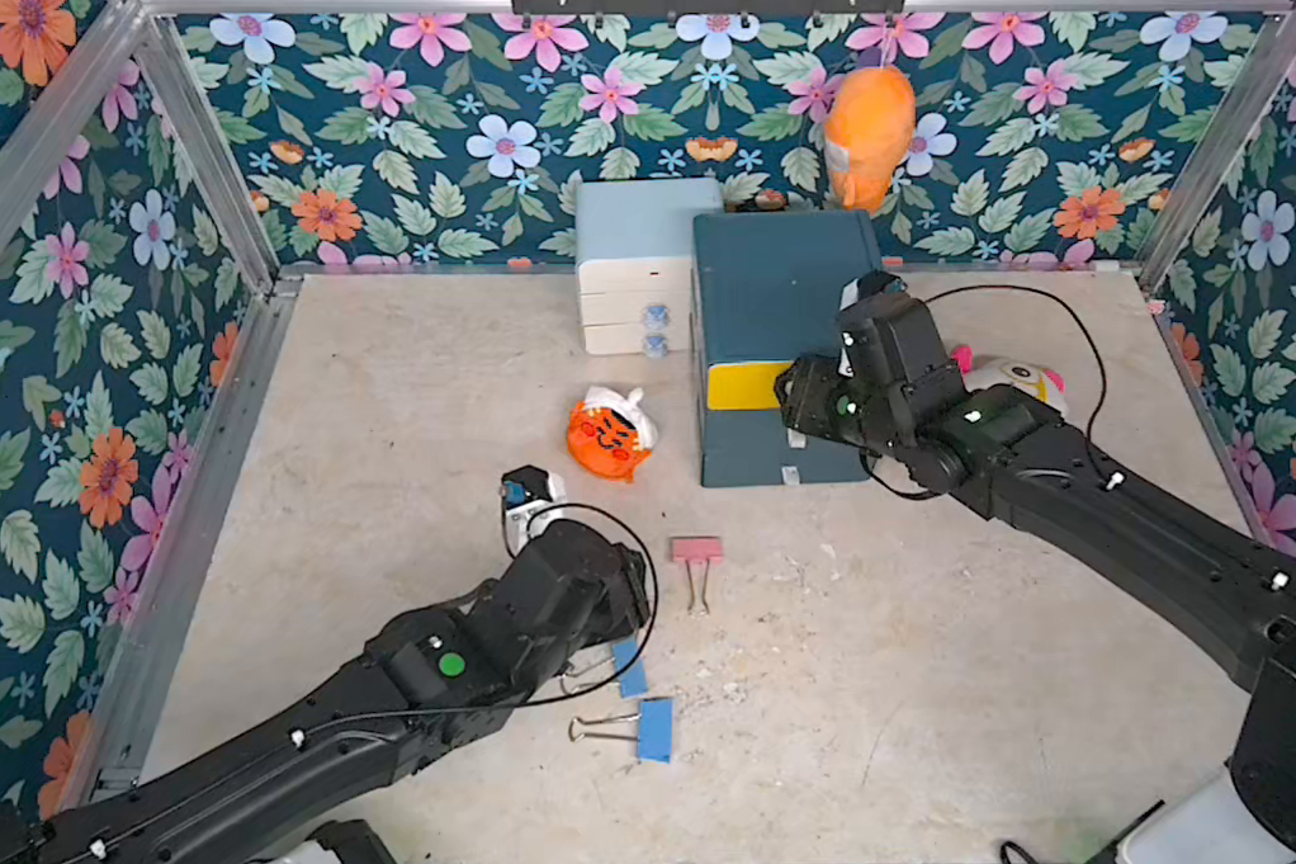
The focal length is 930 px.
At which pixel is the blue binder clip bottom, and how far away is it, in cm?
(656, 736), 85.0 cm
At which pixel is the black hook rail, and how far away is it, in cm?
(592, 1), 93.9 cm
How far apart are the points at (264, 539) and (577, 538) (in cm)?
52.4
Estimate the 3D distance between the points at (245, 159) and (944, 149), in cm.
85.5
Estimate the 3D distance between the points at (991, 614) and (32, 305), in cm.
95.6
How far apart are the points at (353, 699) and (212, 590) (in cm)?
51.1
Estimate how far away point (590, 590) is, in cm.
60.2
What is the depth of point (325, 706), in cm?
52.0
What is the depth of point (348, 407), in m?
1.105
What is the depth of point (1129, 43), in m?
1.022
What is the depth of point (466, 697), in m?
0.548
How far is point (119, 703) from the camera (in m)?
0.922
